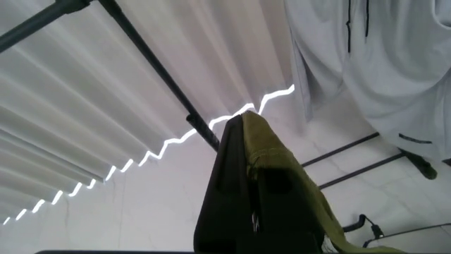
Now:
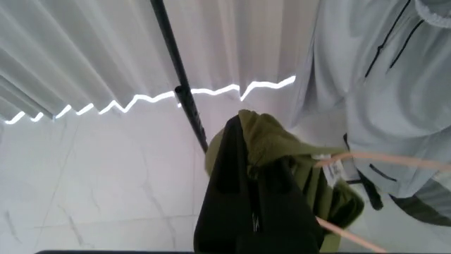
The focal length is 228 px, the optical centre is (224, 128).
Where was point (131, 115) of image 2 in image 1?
[166, 159]
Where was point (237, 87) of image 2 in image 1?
[252, 104]
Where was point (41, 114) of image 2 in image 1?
[94, 180]
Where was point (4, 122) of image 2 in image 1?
[68, 195]
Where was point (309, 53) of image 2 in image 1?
[293, 51]
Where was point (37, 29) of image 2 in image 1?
[76, 110]
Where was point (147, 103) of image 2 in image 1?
[177, 144]
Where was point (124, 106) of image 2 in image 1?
[158, 154]
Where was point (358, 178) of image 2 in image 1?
[398, 152]
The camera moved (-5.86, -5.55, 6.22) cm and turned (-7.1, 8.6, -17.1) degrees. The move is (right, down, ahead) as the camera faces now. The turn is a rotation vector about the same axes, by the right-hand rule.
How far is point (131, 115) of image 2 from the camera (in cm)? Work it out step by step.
Same point in image 1: (166, 159)
Lens distortion: small
With the camera's turn undone = (166, 159) rotated by (7.1, -8.6, 17.1) degrees = (126, 107)
Shift in y = 107 - 115 = -8 px, too small to triangulate
Depth by eye ~ 146.9 cm
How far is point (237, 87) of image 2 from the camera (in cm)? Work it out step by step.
Same point in image 1: (252, 104)
Lens distortion: small
With the camera's turn undone = (252, 104) rotated by (7.1, -8.6, 17.1) degrees = (228, 80)
Shift in x = 228 - 237 = -9 px, too small to triangulate
Depth by eye ~ 146.2 cm
